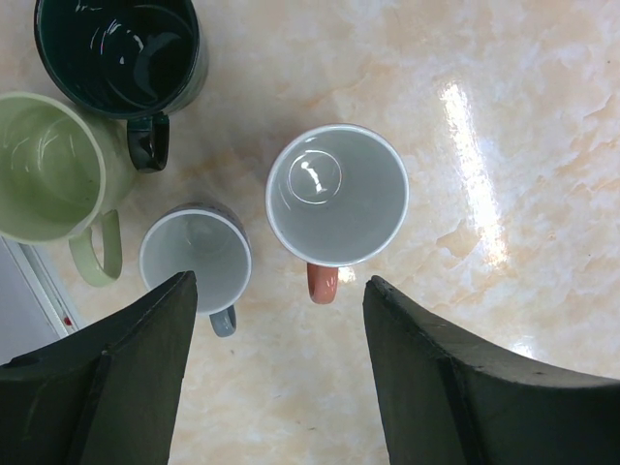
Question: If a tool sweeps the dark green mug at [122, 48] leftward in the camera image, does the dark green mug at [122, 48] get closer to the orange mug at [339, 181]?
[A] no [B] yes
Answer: A

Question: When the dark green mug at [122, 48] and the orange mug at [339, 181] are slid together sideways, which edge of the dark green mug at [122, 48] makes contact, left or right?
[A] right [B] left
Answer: A

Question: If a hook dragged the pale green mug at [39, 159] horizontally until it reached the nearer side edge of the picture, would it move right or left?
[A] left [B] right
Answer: A

